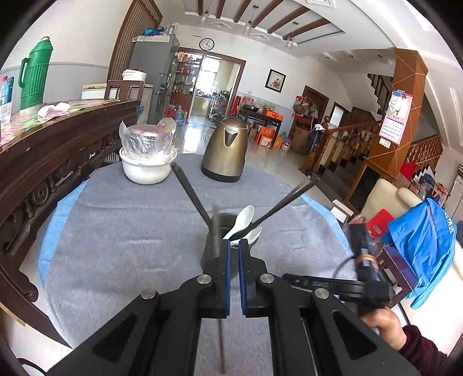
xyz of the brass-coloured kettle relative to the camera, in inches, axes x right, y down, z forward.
(-0.9, -4.4, 21.6)
